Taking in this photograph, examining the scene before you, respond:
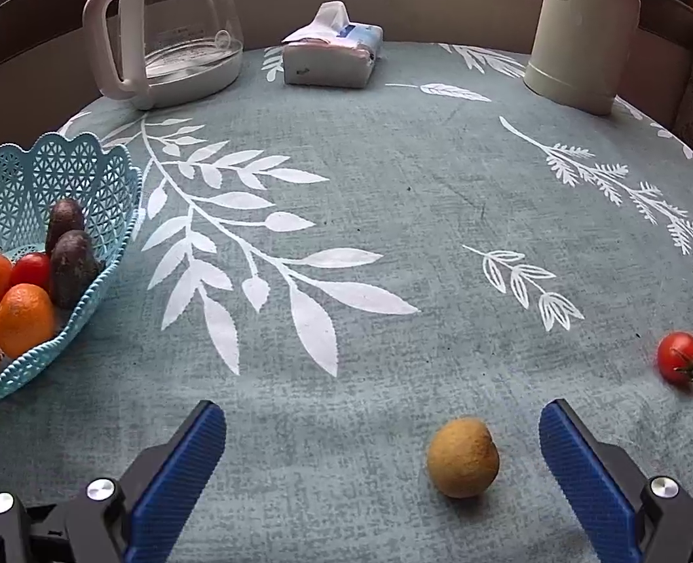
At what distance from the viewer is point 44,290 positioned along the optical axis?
0.574 feet

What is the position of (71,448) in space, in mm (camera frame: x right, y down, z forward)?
(-121, 70, 134)

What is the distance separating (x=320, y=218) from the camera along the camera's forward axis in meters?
0.240

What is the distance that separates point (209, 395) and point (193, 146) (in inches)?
8.87

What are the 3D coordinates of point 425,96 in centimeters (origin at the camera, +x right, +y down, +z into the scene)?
(7.7, -18.7, 37.1)

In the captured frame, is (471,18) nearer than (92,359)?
No

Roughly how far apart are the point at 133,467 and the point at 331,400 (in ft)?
0.307

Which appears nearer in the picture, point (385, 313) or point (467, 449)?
point (467, 449)

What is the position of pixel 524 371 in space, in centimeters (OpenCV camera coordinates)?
(8.1, 4.1, 16.8)

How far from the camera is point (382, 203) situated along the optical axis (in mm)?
251

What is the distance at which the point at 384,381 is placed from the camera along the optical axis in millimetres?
166

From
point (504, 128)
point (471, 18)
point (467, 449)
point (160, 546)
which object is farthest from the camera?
point (471, 18)

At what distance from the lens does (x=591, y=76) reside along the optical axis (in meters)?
0.370

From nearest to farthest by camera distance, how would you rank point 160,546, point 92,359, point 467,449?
point 160,546 < point 467,449 < point 92,359

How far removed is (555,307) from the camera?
7.58 inches

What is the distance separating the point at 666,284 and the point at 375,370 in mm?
201

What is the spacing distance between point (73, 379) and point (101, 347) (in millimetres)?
23

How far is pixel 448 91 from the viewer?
1.261 ft

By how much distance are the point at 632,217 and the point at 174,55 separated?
18.90 inches

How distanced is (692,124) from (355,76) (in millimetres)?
911

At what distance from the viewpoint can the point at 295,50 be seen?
1.221ft

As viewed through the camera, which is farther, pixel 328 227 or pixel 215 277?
pixel 328 227

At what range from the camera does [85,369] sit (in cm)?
16.4
